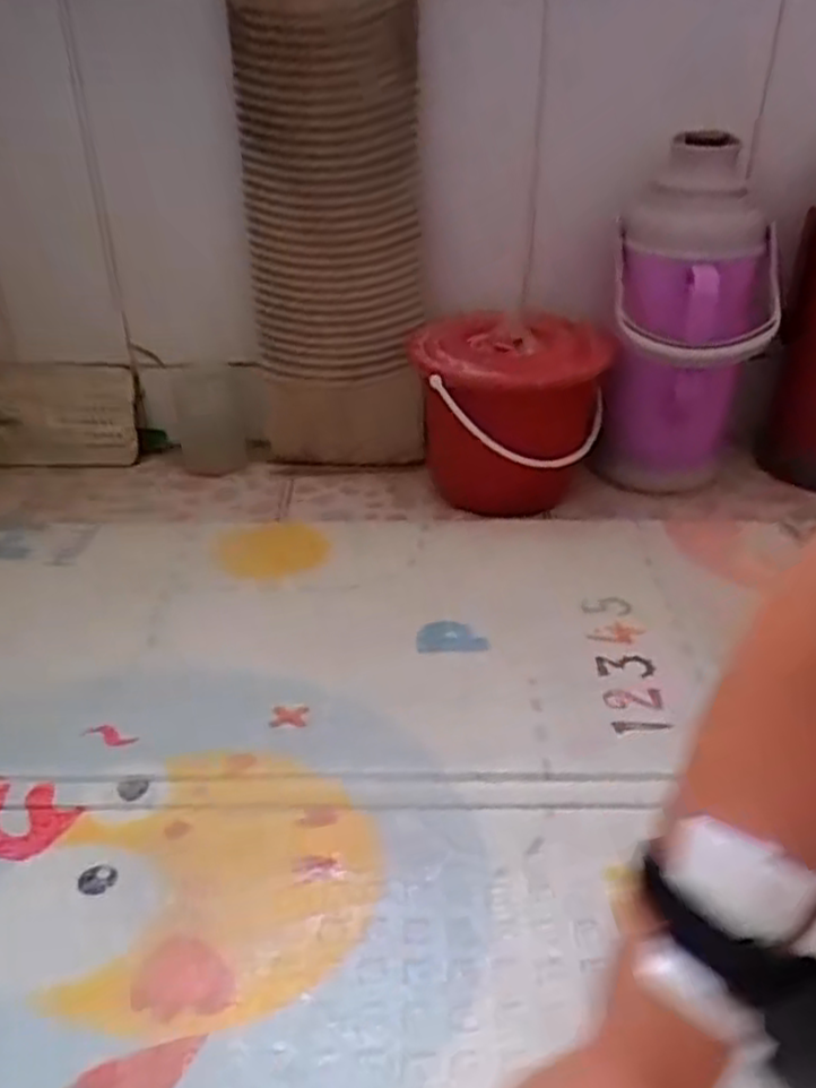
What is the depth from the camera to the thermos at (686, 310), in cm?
88.9
